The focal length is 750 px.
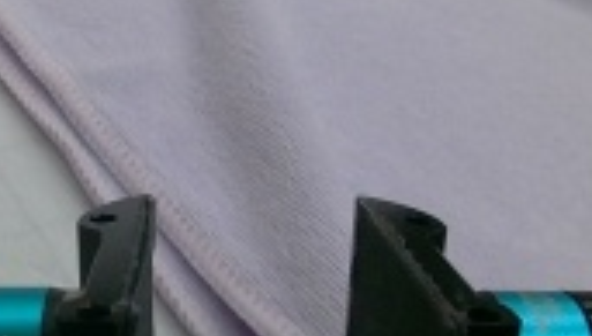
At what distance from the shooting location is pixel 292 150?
19.9cm

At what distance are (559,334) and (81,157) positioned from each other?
12.0cm

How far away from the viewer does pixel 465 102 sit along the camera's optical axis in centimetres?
25.9

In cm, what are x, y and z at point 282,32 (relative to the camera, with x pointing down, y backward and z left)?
(-4.2, -24.2, 0.5)

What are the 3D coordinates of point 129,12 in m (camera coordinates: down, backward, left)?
(-0.047, -0.224, 0.050)

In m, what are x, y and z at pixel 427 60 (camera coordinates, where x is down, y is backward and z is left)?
(-0.036, -0.270, -0.043)

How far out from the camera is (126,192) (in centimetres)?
16.9

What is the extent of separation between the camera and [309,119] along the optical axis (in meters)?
0.213

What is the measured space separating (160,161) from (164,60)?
0.141ft

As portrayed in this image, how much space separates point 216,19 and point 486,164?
0.093 meters

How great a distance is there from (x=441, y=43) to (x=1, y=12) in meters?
0.157

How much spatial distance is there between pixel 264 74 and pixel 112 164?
0.062 meters

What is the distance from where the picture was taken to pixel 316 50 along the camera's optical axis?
24.7 cm

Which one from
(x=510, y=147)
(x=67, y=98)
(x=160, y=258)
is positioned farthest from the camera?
(x=510, y=147)

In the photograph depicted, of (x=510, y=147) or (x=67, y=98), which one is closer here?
(x=67, y=98)

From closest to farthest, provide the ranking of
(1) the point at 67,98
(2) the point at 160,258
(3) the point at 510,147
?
(2) the point at 160,258 < (1) the point at 67,98 < (3) the point at 510,147

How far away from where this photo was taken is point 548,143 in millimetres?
258

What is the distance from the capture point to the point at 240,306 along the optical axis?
0.152 metres

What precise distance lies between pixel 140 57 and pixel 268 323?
9.5 centimetres

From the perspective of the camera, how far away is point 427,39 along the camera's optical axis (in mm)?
281

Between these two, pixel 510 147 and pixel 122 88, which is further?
pixel 510 147

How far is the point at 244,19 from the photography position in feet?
0.777

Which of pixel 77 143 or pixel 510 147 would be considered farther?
pixel 510 147
